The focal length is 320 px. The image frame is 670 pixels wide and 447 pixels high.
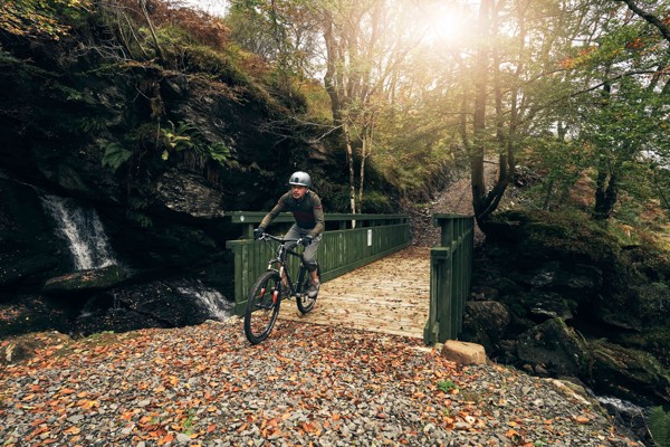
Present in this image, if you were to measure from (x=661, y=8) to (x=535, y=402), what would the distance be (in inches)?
406

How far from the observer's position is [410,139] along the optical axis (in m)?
12.1

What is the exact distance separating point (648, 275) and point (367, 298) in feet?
30.9

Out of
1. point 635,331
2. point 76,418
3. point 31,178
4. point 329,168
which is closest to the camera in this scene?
point 76,418

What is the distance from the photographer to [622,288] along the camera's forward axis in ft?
31.3

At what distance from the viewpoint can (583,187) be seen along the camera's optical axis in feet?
62.8

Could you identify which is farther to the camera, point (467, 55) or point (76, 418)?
point (467, 55)

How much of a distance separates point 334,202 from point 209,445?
1306cm

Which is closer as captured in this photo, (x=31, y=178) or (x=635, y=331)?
(x=635, y=331)

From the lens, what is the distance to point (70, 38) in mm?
9820

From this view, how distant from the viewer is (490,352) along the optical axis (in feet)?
25.0

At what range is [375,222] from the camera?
1445 cm

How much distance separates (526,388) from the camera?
385 cm

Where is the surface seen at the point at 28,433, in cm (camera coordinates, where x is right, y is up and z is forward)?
(-269, -184, 282)

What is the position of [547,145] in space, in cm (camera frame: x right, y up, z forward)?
(640, 234, 966)

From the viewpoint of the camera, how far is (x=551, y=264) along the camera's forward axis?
33.4ft

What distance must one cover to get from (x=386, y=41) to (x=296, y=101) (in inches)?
225

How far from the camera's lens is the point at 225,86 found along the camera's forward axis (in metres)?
12.1

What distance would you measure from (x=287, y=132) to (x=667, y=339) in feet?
47.6

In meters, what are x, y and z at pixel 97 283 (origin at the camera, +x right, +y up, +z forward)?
(-7.46, -1.88, 10.09)

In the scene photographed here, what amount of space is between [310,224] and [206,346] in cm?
250

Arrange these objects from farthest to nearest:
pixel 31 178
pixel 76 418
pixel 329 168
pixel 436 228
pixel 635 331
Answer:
pixel 436 228
pixel 329 168
pixel 31 178
pixel 635 331
pixel 76 418

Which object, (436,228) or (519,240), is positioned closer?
(519,240)
